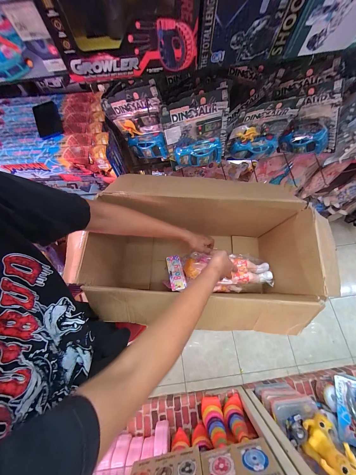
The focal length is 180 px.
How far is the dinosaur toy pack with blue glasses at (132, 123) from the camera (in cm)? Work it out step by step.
Endpoints: (127, 87), (150, 160)
True size ≈ 25.2 cm
Apparent size = √((150 − 127)² + (160 − 87)²) = 77 px
Depth = focal length × true size / apparent size = 180 × 25.2 / 77 = 58.9 cm
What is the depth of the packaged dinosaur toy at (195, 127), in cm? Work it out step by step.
Endpoints: (194, 94), (194, 166)
True size ≈ 23.1 cm
Apparent size = 166 − 94 = 72 px
Depth = focal length × true size / apparent size = 180 × 23.1 / 72 = 57.8 cm
